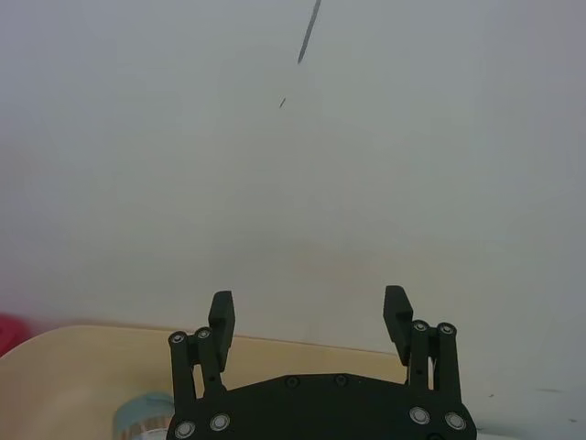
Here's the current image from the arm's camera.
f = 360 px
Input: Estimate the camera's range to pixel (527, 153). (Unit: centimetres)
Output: Looks like 21.7 cm.
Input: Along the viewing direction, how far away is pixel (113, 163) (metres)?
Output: Depth: 0.240 m.
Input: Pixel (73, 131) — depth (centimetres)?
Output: About 22.9 cm from the camera.
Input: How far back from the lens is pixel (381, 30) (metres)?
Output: Approximately 0.187 m.
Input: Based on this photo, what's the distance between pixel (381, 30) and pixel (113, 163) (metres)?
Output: ~0.185 m
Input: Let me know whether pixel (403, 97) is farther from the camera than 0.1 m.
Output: Yep
